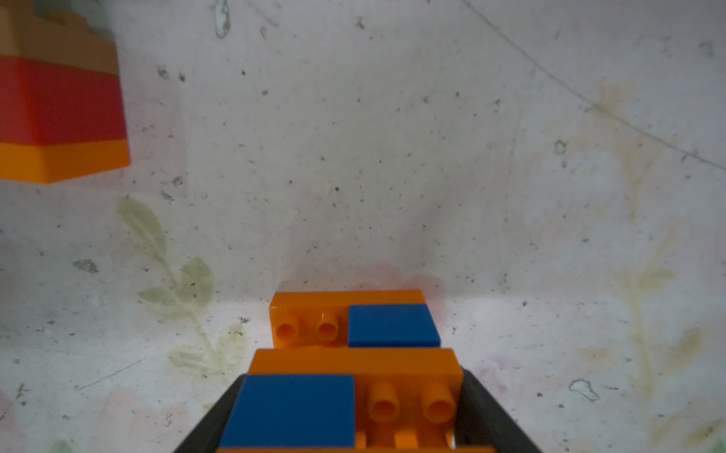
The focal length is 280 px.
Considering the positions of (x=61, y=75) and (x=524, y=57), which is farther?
(x=524, y=57)

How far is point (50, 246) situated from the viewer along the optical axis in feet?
0.363

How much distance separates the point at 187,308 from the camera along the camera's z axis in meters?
0.122

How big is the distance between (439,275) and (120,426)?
17.8 centimetres

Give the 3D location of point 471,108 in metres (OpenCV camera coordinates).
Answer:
(0.038, -0.039, 0.102)

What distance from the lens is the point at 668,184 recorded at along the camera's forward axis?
0.373 ft

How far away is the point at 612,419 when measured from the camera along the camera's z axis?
15.2cm

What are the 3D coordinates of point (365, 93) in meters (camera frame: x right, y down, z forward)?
(0.001, -0.043, 0.098)

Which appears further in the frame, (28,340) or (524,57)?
(28,340)

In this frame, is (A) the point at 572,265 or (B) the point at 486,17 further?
(A) the point at 572,265

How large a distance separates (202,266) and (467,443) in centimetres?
11.1

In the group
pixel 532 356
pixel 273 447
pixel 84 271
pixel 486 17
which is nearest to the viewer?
pixel 273 447

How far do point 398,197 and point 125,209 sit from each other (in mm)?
107

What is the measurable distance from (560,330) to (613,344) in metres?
0.028

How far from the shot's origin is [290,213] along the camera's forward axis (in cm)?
11.1

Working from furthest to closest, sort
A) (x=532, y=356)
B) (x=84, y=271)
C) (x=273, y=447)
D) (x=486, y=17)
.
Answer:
(x=532, y=356) → (x=84, y=271) → (x=486, y=17) → (x=273, y=447)

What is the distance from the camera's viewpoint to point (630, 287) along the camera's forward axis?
0.127 meters

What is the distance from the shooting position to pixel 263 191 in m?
0.107

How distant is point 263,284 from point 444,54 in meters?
0.106

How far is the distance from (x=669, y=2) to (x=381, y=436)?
0.155m

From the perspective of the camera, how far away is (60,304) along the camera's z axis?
119mm

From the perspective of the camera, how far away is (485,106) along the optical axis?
102mm

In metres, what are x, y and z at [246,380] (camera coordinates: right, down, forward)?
(-0.033, 0.041, 0.080)
